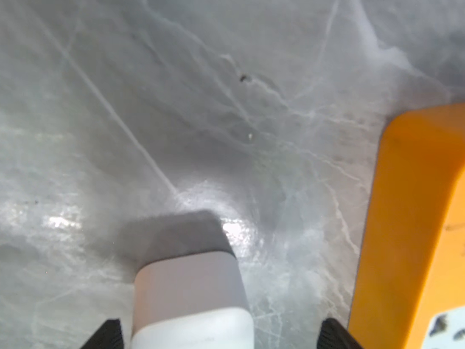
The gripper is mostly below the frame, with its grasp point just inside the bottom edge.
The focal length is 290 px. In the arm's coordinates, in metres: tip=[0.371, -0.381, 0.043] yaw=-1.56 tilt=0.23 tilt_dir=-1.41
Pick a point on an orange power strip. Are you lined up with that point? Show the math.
Orange power strip: pixel (463, 232)
Where the gripper would land: (222, 334)
Offset right in the picture ≈ 0.074 m
Offset up in the picture ≈ 0.032 m
Picture right, in the arm's axes = (cos(yaw), sin(yaw)) = (cos(-1.56), sin(-1.56)) = (0.011, -1.000)
Picture up, in the arm's axes = (-sin(yaw), cos(yaw)) = (1.000, 0.011)
Move = offset right · picture right + offset up · picture up = 0.074 · (0.011, -1.000) + 0.032 · (1.000, 0.011) = (0.033, -0.074) m
New position = tip + move = (0.371, -0.381) + (0.033, -0.074) = (0.404, -0.455) m
Distance to move = √(0.033² + (-0.074)²) = 0.081 m
Lined up (within 0.02 m)? 0.081 ≥ 0.02, so no
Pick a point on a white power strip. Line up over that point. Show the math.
White power strip: pixel (195, 320)
Where the gripper would land: (222, 334)
Offset right in the picture ≈ -0.009 m
Offset up in the picture ≈ 0.010 m
Picture right, in the arm's axes = (cos(yaw), sin(yaw)) = (cos(-1.56), sin(-1.56)) = (0.011, -1.000)
Picture up, in the arm's axes = (-sin(yaw), cos(yaw)) = (1.000, 0.011)
Move = offset right · picture right + offset up · picture up = -0.009 · (0.011, -1.000) + 0.010 · (1.000, 0.011) = (0.010, 0.009) m
New position = tip + move = (0.371, -0.381) + (0.010, 0.009) = (0.381, -0.372) m
Distance to move = √(0.010² + 0.009²) = 0.013 m
Lined up to begin with (within 0.02 m)? 0.013 < 0.02, so yes
